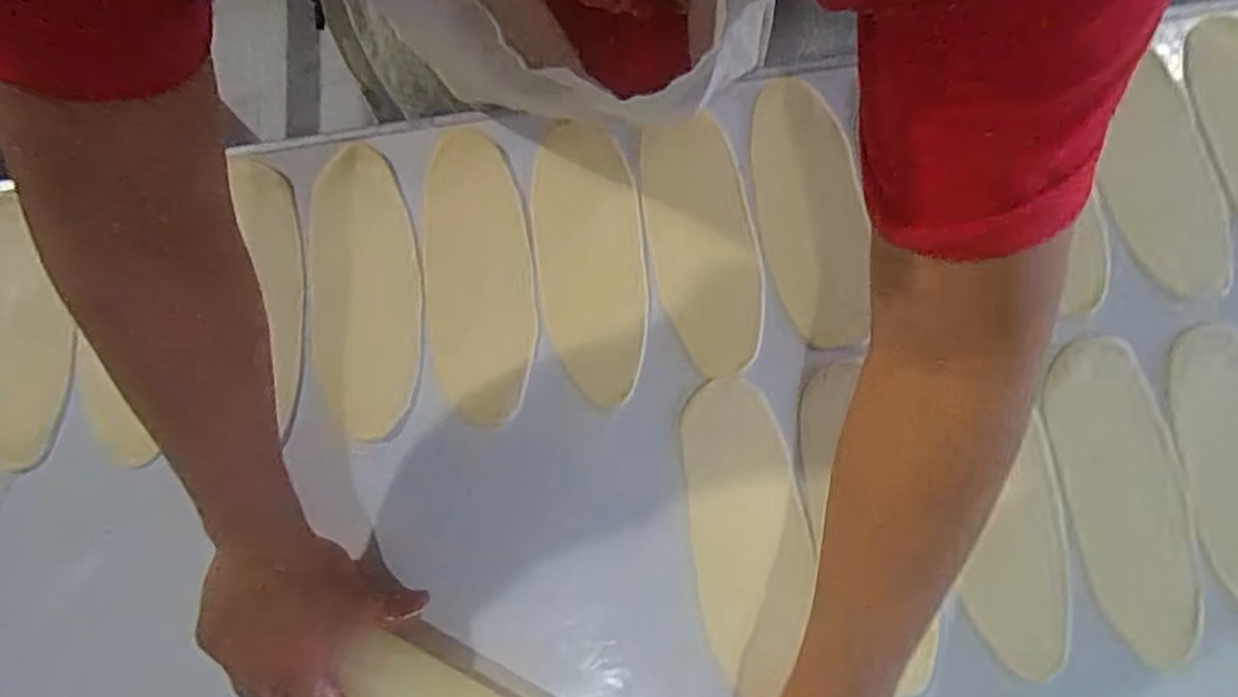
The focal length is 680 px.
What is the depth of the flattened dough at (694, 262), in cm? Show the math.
Edges: (678, 123), (730, 376)
Actual size ≈ 20.9 cm
Size in pixels = √((730 - 678)² + (376 - 123)²) = 258 px
Depth = focal length · actual size / size in pixels = 680 · 20.9 / 258 = 55.1 cm
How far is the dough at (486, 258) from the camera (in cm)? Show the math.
Edges: (471, 128), (488, 426)
Actual size ≈ 24.2 cm
Size in pixels = √((488 - 471)² + (426 - 128)²) = 298 px
Depth = focal length · actual size / size in pixels = 680 · 24.2 / 298 = 55.2 cm
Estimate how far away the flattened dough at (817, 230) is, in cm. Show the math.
Edges: (794, 78), (829, 349)
Actual size ≈ 22.1 cm
Size in pixels = √((829 - 794)² + (349 - 78)²) = 273 px
Depth = focal length · actual size / size in pixels = 680 · 22.1 / 273 = 55.0 cm
